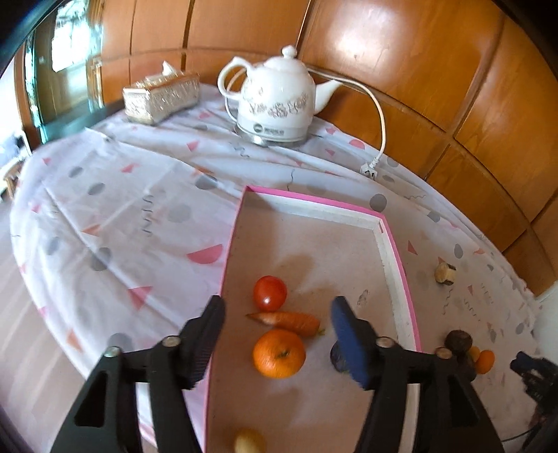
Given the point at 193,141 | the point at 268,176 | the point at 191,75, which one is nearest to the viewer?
the point at 268,176

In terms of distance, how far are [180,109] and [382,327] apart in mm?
589

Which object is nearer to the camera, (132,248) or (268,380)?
(268,380)

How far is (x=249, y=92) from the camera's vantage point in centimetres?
31.2

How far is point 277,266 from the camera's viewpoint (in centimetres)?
21.7

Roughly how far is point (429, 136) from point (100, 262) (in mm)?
615

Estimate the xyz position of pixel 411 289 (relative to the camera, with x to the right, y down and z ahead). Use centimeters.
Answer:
(17.9, 6.3, 24.2)

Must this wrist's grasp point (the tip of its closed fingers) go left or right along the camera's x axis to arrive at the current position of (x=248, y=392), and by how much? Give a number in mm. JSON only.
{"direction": "left", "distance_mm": 22}

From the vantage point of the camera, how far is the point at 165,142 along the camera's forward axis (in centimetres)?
32.9

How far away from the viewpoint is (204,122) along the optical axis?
39.5 centimetres

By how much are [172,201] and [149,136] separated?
218 millimetres

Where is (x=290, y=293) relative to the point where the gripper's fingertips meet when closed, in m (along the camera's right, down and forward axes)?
(0.013, 0.014, 0.072)

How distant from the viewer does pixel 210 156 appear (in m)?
0.313

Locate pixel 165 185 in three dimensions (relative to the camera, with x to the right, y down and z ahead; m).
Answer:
(-0.155, -0.080, 0.262)

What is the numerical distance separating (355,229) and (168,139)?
0.363 meters

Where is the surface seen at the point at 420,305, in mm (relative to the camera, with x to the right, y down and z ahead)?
(191, 84, 230)

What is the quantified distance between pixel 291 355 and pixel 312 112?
39.7 centimetres

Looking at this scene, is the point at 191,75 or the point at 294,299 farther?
the point at 191,75

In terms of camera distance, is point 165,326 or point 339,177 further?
point 339,177

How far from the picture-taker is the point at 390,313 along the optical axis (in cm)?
20.9

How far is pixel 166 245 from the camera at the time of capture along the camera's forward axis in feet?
0.687

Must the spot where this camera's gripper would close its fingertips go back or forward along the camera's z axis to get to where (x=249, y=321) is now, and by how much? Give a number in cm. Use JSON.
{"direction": "forward", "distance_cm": 4.8}

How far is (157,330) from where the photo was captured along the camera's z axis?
15.4 centimetres

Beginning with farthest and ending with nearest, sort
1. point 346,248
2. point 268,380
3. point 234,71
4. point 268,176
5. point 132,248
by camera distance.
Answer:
point 234,71, point 268,176, point 346,248, point 132,248, point 268,380

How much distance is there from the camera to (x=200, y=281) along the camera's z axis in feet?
0.634

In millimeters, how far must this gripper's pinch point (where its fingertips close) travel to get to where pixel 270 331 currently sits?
38

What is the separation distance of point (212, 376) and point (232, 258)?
116 millimetres
